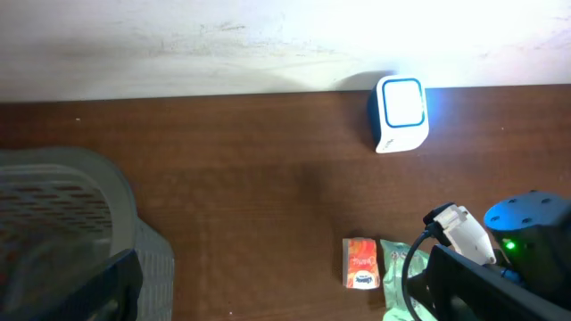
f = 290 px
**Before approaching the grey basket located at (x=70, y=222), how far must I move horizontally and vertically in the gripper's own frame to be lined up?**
left 29.8 cm, down 17.7 cm

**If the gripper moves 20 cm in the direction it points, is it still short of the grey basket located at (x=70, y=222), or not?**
yes

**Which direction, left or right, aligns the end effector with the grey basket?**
left

